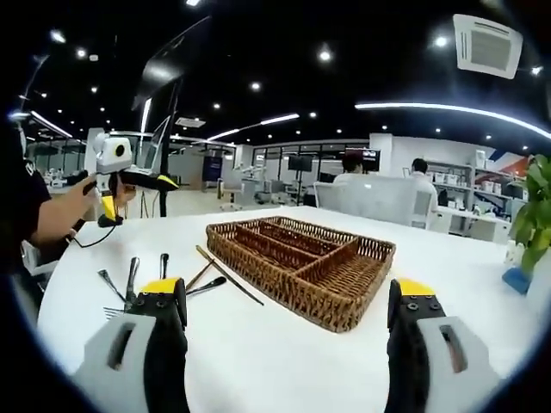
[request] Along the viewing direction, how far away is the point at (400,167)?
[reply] roughly 400.4 cm
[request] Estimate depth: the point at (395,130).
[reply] roughly 398.8 cm
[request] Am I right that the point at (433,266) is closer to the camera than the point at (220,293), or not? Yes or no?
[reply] no
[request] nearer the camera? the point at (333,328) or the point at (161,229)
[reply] the point at (333,328)
